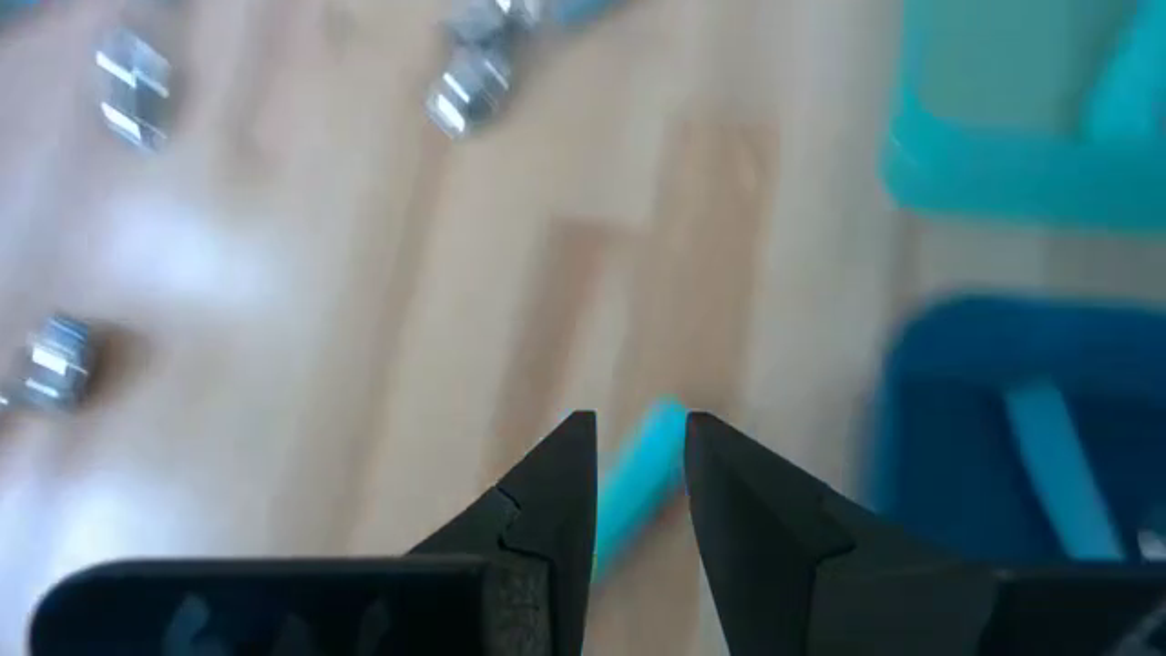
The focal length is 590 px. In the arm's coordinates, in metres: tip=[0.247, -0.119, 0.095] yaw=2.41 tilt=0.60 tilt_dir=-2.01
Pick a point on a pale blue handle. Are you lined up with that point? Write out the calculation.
Pale blue handle: pixel (627, 491)
Spot straight below the gripper: (673, 450)
Error right in the picture ≈ -0.016 m
Error up in the picture ≈ -0.014 m
Picture right, in the arm's axes = (cos(yaw), sin(yaw)) = (cos(2.41), sin(2.41)) = (-0.744, 0.668)
Picture up, in the arm's axes = (-sin(yaw), cos(yaw)) = (-0.668, -0.744)
Move = error right × picture right + error up × picture up = -0.016 × (-0.744, 0.668) + (-0.014) × (-0.668, -0.744) = (0.021, 0.000) m
Target = tip + move = (0.247, -0.119) + (0.021, 0.000) = (0.268, -0.119) m
Distance to move = √(0.021² + 0.000²) = 0.021 m
Lined up (within 0.02 m)? 0.021 ≥ 0.02, so no
